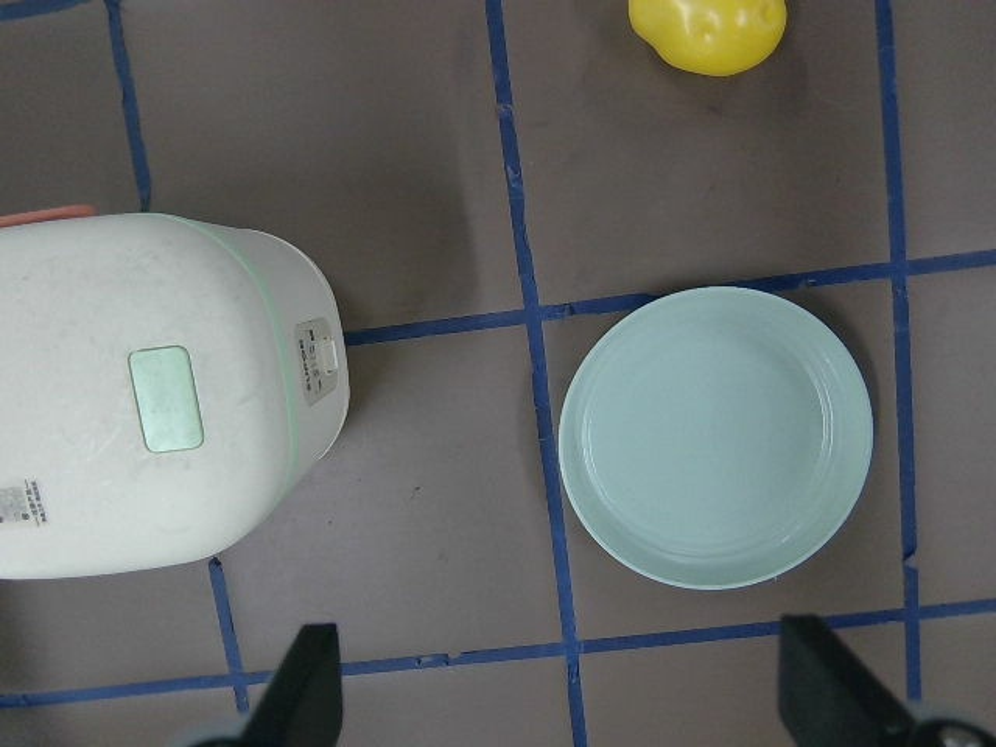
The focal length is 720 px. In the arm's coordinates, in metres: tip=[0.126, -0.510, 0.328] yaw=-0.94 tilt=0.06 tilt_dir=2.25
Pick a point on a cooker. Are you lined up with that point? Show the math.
Cooker: at (156, 397)
Going straight down, the gripper lands at: (548, 411)
Gap right in the picture ≈ -0.168 m
Gap up in the picture ≈ 0.036 m
Picture right, in the arm's axes = (cos(yaw), sin(yaw)) = (cos(-0.94), sin(-0.94)) = (0.590, -0.808)
Picture up, in the arm's axes = (-sin(yaw), cos(yaw)) = (0.808, 0.590)
Move = gap right × picture right + gap up × picture up = -0.168 × (0.590, -0.808) + 0.036 × (0.808, 0.590) = (-0.070, 0.157) m
New position = tip + move = (0.126, -0.510) + (-0.070, 0.157) = (0.056, -0.353) m
Length of the move = √((-0.070)² + 0.157²) = 0.172 m
Lined up (within 0.02 m)? 0.172 ≥ 0.02, so no
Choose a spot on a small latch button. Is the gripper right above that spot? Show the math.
Small latch button: at (319, 358)
Going straight down, the gripper lands at: (548, 411)
Gap right in the picture ≈ -0.123 m
Gap up in the picture ≈ 0.045 m
Picture right, in the arm's axes = (cos(yaw), sin(yaw)) = (cos(-0.94), sin(-0.94)) = (0.590, -0.808)
Picture up, in the arm's axes = (-sin(yaw), cos(yaw)) = (0.808, 0.590)
Move = gap right × picture right + gap up × picture up = -0.123 × (0.590, -0.808) + 0.045 × (0.808, 0.590) = (-0.036, 0.126) m
New position = tip + move = (0.126, -0.510) + (-0.036, 0.126) = (0.090, -0.384) m
Length of the move = √((-0.036)² + 0.126²) = 0.131 m
Lined up (within 0.02 m)? 0.131 ≥ 0.02, so no
